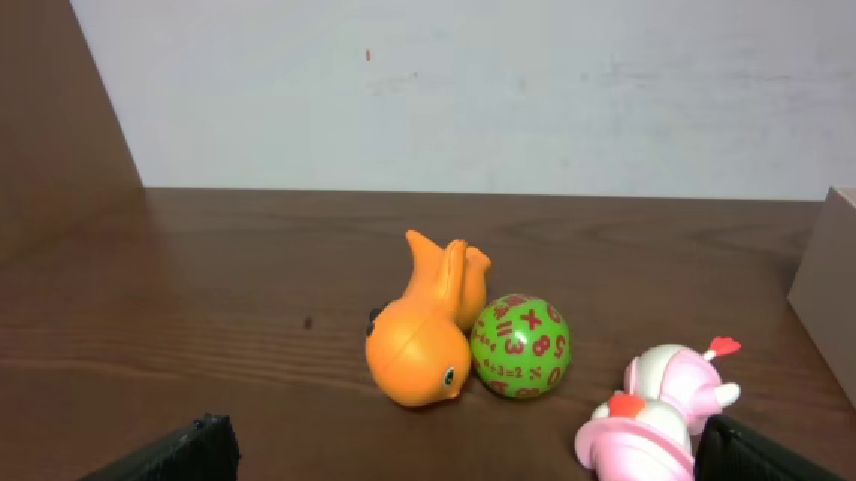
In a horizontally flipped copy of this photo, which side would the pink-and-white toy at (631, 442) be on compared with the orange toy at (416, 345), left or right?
Left
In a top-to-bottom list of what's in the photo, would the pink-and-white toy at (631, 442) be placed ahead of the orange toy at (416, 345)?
No
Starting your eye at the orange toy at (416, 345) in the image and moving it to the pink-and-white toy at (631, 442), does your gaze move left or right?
Right
